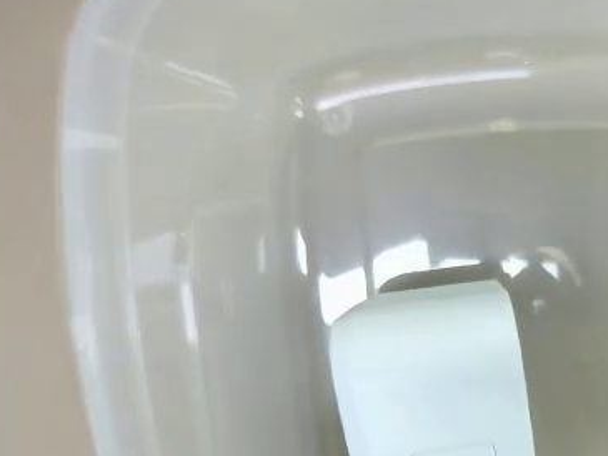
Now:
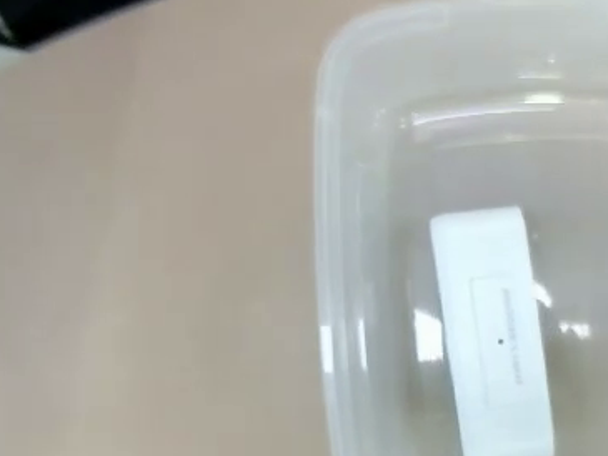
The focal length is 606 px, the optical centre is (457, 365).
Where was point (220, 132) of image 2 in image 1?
[44, 138]
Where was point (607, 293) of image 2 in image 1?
out of view
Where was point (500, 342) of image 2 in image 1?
out of view
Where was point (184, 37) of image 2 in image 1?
out of view
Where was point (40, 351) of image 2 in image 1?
out of view
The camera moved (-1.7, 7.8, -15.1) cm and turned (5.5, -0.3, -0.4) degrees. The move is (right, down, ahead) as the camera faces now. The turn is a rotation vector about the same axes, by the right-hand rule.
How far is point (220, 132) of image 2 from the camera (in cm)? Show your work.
Match in image 1: (44, 138)
Lens distortion: too large to triangulate
Estimated depth ≈ 36.6 cm
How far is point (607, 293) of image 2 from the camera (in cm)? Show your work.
Match in image 1: out of view, so can't triangulate
Estimated depth ≈ 36.2 cm
